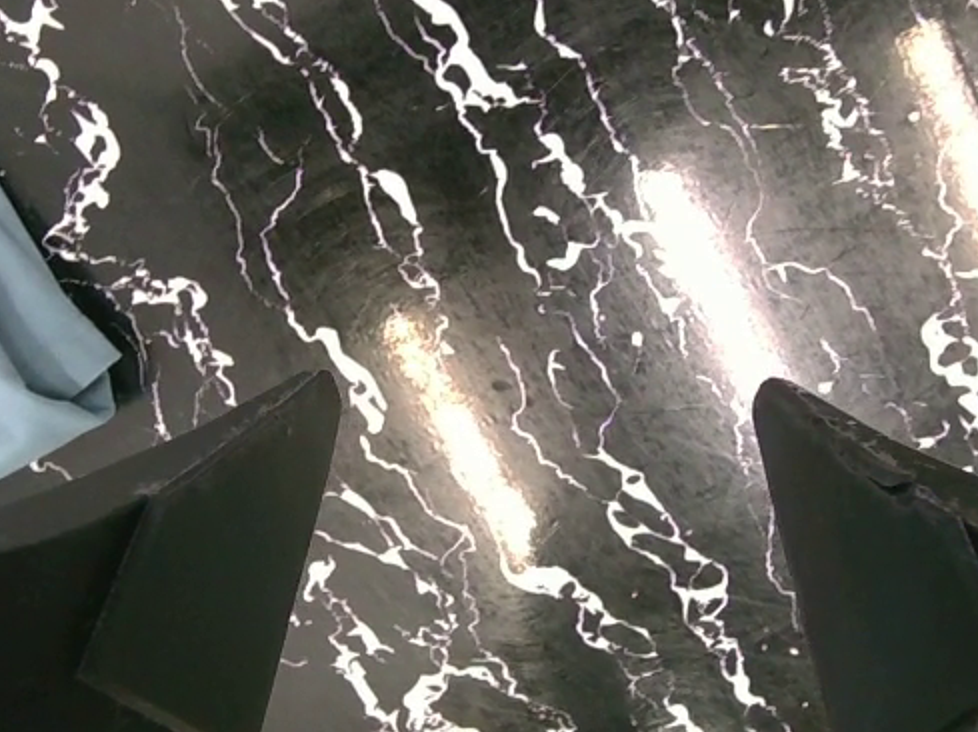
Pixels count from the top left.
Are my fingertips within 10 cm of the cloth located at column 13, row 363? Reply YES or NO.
NO
